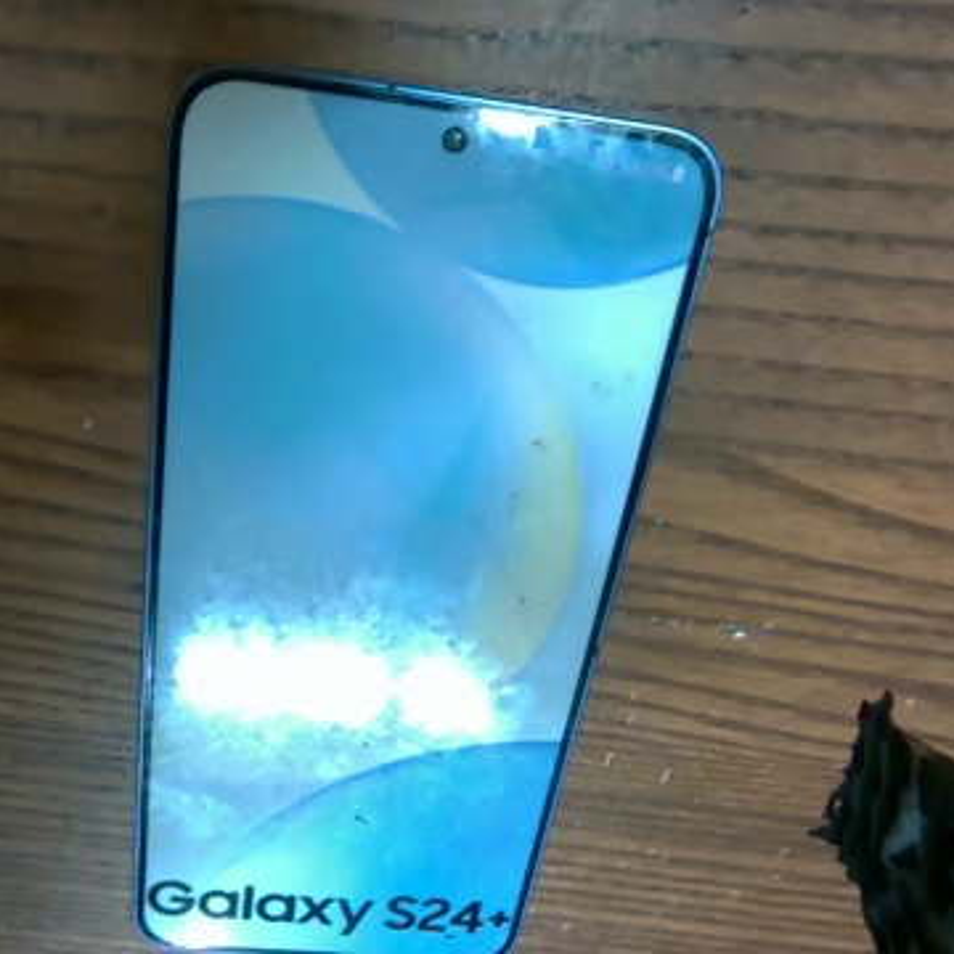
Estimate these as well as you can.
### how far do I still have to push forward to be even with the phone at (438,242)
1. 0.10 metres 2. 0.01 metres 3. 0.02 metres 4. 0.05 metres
4

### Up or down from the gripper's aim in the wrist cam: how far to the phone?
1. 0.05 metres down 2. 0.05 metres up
2

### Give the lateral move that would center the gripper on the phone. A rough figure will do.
0.01 metres right.

